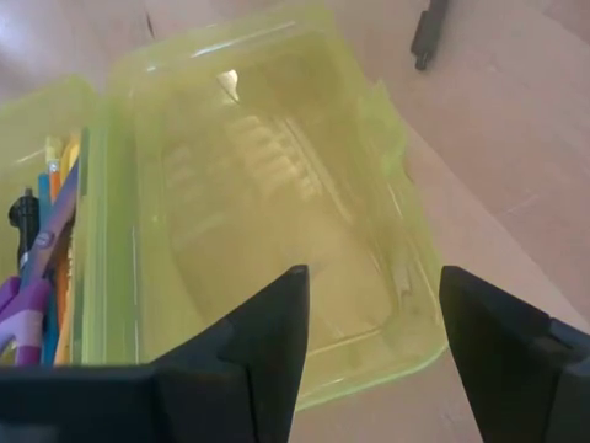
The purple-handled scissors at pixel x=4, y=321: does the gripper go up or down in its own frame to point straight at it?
Down.
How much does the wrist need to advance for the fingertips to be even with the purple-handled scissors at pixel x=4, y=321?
2.5 inches.
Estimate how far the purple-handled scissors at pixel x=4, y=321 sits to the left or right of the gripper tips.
6.8 inches to the left.
